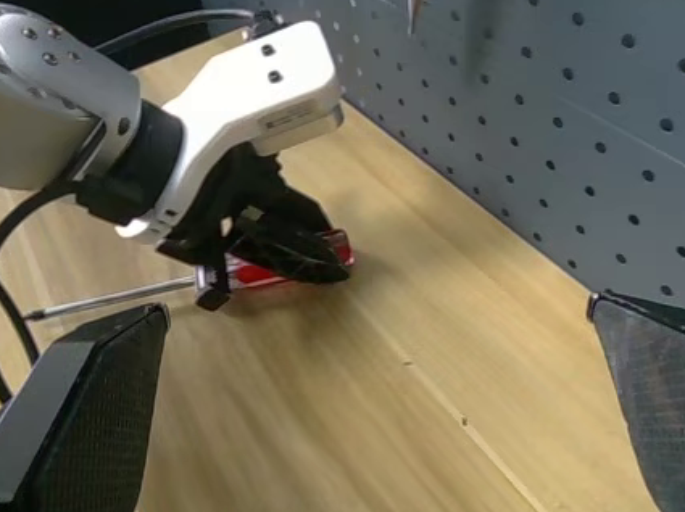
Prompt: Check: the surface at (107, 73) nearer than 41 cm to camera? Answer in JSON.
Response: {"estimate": true}

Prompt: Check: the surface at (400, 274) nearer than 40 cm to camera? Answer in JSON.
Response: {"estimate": true}

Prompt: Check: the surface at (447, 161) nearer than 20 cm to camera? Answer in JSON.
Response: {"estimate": false}

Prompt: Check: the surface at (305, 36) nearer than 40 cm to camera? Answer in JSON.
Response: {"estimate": true}

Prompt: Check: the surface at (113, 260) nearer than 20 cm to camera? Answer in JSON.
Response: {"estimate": false}

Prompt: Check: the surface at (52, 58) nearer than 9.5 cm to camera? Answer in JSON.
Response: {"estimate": false}

